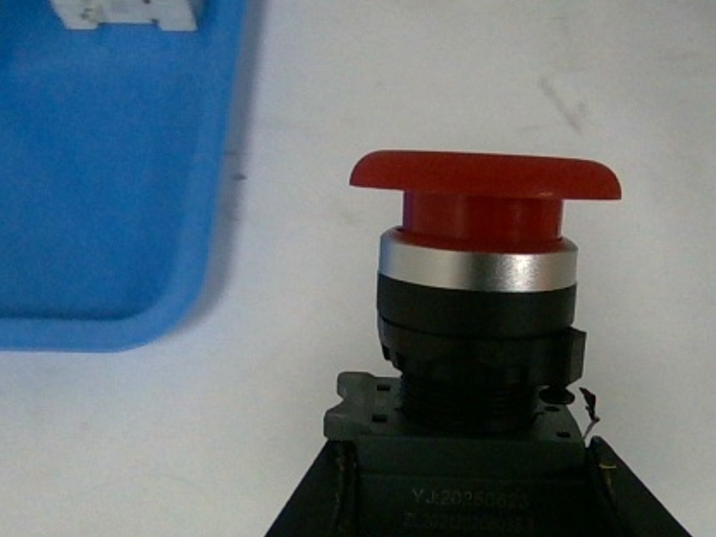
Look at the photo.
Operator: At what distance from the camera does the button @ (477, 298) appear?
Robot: Looks like 8.9 centimetres.
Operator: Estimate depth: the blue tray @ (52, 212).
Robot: About 33.8 centimetres from the camera.
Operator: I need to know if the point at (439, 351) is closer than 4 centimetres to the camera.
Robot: no
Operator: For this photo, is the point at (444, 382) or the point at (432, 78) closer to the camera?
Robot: The point at (444, 382) sits closer.
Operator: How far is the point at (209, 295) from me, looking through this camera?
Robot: The camera is 31.9 centimetres from the point at (209, 295).
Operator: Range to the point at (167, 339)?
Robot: I'd estimate 30.9 centimetres.
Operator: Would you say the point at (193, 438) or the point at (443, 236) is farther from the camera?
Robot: The point at (193, 438) is more distant.
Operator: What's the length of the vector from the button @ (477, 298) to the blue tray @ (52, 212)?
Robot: The distance is about 29.9 centimetres.
